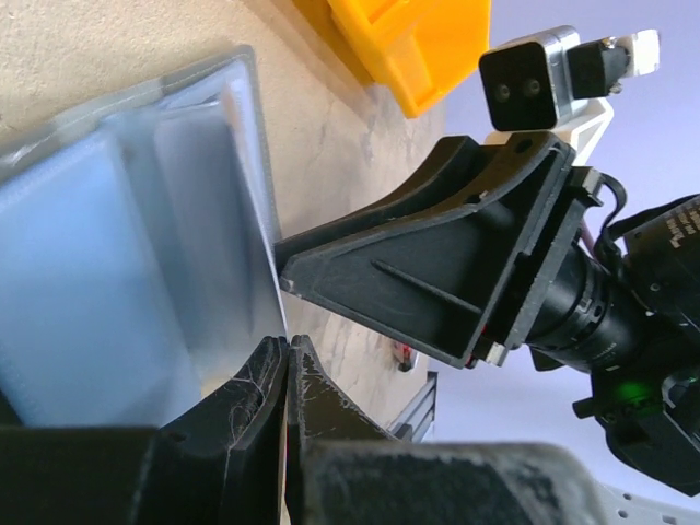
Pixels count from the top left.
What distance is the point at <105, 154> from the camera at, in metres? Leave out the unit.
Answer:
0.111
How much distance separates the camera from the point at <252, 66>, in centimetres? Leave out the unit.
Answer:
19.1
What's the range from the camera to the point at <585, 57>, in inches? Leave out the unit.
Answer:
8.5
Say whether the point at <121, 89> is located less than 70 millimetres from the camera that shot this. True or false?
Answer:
False.
